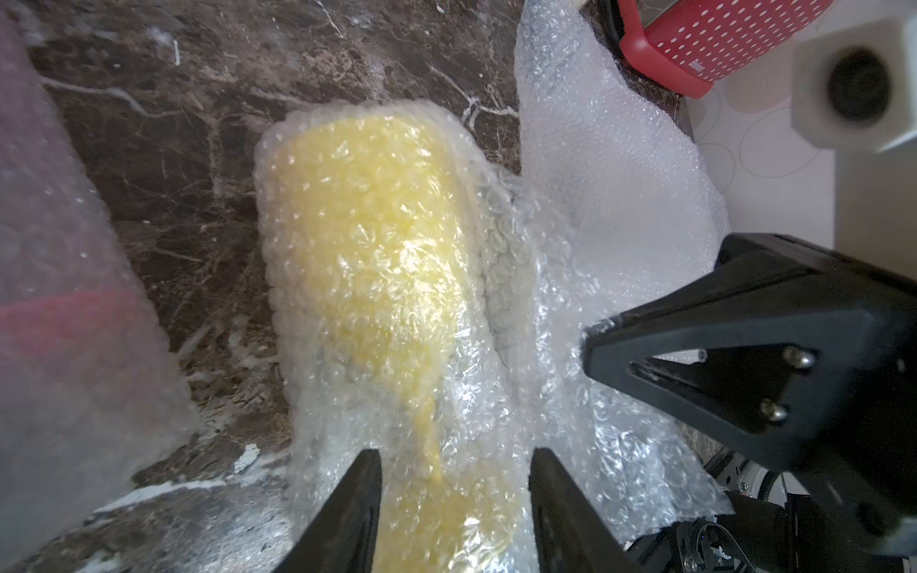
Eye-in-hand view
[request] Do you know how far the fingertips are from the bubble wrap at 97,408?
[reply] Approx. 9.6 centimeters.
